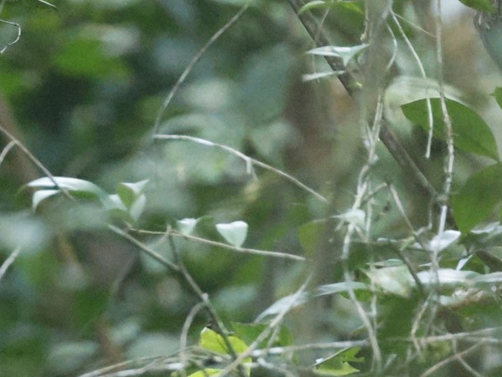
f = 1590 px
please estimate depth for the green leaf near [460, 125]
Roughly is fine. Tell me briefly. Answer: Roughly 117 centimetres.
